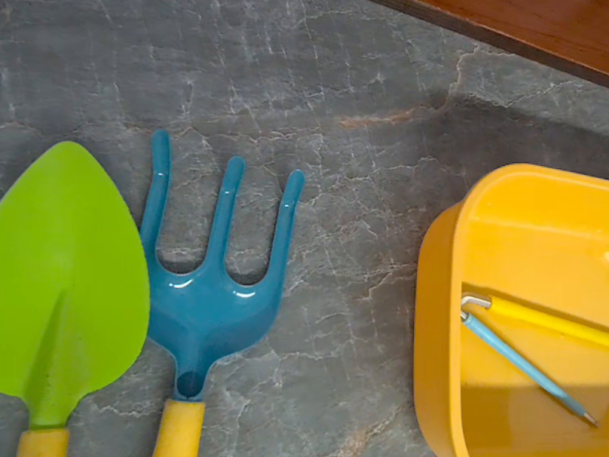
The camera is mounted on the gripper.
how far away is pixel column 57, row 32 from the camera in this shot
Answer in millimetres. I'd say 267 millimetres.
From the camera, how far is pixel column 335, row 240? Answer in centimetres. 28.8 centimetres, roughly.
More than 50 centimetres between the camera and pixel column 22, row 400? no
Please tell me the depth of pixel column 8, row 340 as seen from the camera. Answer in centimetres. About 24.2 centimetres from the camera.
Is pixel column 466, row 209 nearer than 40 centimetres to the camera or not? yes
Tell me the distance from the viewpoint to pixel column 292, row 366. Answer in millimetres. About 273 millimetres from the camera.
